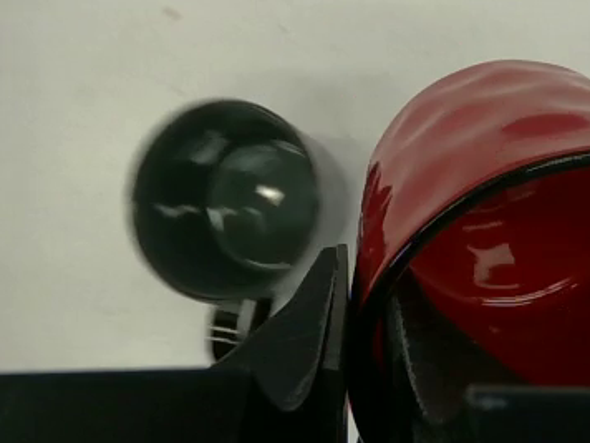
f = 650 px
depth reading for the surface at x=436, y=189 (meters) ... 0.108
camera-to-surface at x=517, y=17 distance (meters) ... 0.358
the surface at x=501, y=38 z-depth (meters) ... 0.360
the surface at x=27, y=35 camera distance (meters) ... 0.445
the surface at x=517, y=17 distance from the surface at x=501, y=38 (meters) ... 0.016
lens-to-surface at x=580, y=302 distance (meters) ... 0.166
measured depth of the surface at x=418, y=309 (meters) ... 0.099
